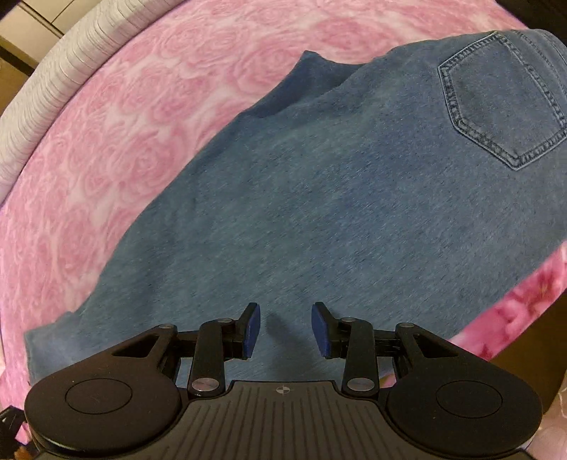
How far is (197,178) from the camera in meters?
0.210

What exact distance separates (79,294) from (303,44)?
1.252 ft

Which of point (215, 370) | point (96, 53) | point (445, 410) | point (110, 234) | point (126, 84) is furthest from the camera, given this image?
point (96, 53)

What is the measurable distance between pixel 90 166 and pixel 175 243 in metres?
0.234

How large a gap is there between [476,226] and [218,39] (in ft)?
1.240

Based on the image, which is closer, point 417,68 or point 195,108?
point 417,68

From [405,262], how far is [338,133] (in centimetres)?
10.3

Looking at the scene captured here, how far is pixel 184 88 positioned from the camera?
27.1cm

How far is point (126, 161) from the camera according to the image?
266 millimetres

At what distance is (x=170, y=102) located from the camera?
0.271 meters

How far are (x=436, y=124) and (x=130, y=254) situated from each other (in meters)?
0.277

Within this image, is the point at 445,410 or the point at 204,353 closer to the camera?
the point at 445,410

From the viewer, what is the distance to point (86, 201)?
0.899 feet

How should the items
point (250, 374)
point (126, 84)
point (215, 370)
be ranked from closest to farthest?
point (215, 370) → point (250, 374) → point (126, 84)

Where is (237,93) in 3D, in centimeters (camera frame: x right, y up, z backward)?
(-4.6, 15.3, -23.8)

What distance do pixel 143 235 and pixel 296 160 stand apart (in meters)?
0.148

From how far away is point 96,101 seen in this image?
0.345 m

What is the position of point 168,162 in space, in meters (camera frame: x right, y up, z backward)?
(-0.115, 0.081, -0.241)

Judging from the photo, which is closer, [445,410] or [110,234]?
[445,410]

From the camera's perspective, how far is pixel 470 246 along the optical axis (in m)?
0.139

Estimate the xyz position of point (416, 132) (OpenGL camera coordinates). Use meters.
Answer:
(0.097, 0.080, -0.163)

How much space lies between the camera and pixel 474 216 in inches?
5.54

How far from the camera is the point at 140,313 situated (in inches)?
7.76
